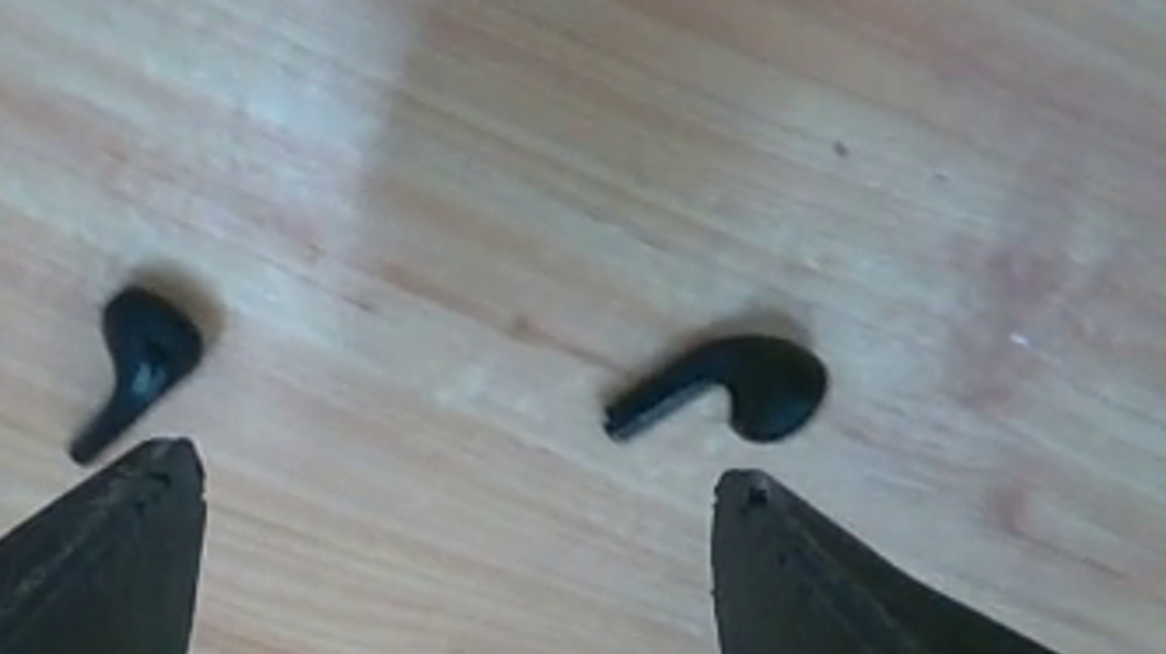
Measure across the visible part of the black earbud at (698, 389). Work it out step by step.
Actual size: about 2.8 cm
Opposite edges: (628, 389), (824, 389)
Size in the image = 824 - 628 = 196 px
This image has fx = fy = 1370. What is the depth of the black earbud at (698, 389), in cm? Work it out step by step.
Depth = focal length * actual size / size in the image = 1370 * 2.8 / 196 = 19.6 cm
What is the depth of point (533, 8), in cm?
18.4
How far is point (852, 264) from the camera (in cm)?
19.1
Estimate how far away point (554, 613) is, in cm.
21.8
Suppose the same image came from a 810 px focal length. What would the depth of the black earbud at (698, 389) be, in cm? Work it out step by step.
Depth = focal length * actual size / size in the image = 810 * 2.8 / 196 = 11.6 cm
